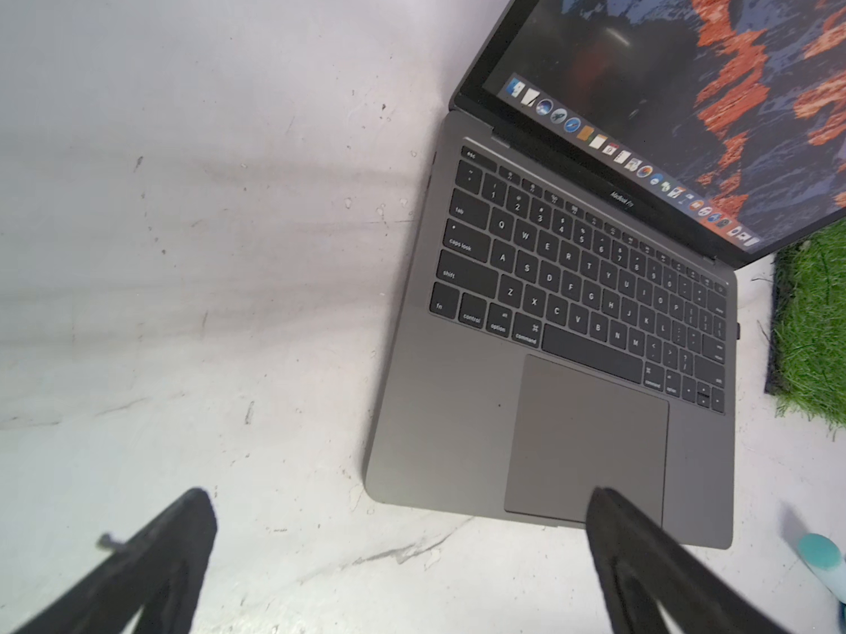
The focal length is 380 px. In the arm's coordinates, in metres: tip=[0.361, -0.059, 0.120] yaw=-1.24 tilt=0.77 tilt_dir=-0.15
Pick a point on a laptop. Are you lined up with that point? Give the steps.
Laptop: pixel (668, 125)
Where the gripper would land, going straight down: (320, 445)
Error right in the picture ≈ 0.193 m
Error up in the picture ≈ 0.174 m
Picture right, in the arm's axes = (cos(yaw), sin(yaw)) = (cos(-1.24), sin(-1.24)) = (0.325, -0.946)
Picture up, in the arm's axes = (-sin(yaw), cos(yaw)) = (0.946, 0.325)
Move = error right * picture right + error up * picture up = 0.193 * (0.325, -0.946) + 0.174 * (0.946, 0.325) = (0.227, -0.126) m
New position = tip + move = (0.361, -0.059) + (0.227, -0.126) = (0.588, -0.185) m
Length of the move = sqrt(0.227^2 + (-0.126)^2) = 0.260 m
Lined up (within 0.02 m)? 0.260 >= 0.02, so no
